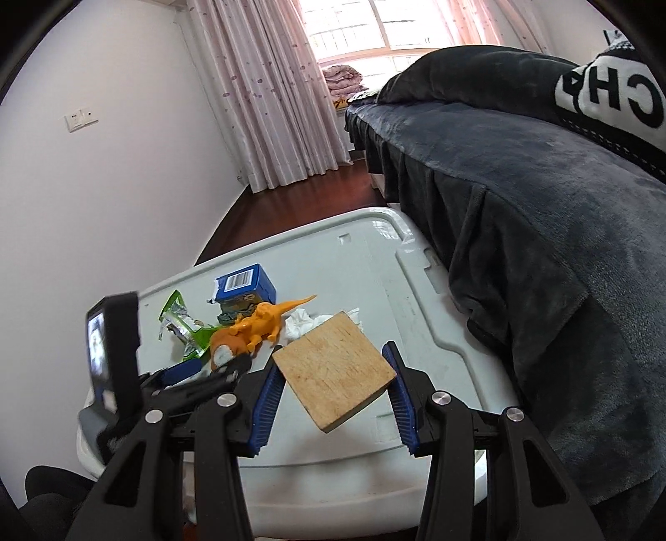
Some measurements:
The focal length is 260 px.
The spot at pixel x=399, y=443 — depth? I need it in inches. 6.7 inches
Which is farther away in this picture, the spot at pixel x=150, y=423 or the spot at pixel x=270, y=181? The spot at pixel x=270, y=181
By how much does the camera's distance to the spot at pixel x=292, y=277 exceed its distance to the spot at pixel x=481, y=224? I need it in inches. 7.5 inches
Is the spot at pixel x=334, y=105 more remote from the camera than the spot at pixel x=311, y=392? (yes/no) Yes
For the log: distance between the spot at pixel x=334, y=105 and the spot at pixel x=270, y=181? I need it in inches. 31.0 inches
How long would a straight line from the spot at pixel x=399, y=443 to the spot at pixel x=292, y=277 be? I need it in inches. 10.6 inches
